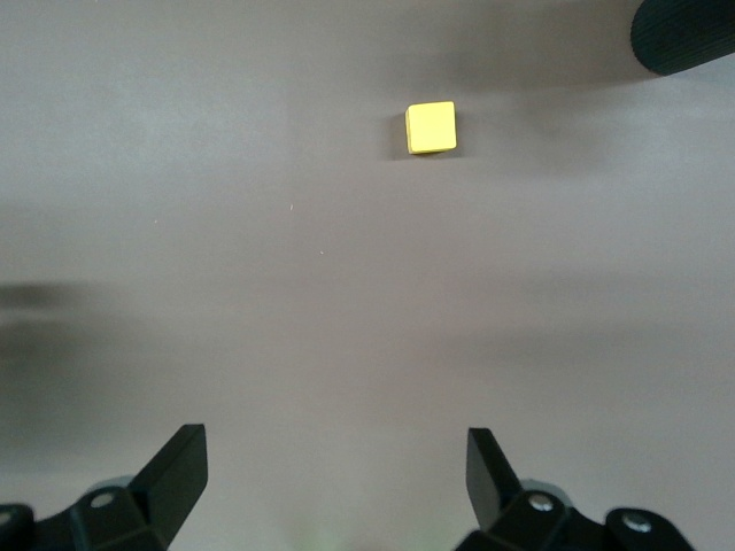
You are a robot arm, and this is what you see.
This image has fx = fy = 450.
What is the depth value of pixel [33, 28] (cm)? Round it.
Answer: Roughly 52 centimetres from the viewpoint.
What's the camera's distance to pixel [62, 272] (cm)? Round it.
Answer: About 57 centimetres from the camera.
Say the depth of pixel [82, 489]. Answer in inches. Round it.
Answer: I'd estimate 25 inches.
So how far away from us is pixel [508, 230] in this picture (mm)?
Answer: Somewhere near 560 millimetres.
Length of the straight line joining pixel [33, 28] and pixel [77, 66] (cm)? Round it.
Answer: Approximately 6 centimetres.
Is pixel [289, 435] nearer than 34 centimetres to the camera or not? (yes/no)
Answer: No.
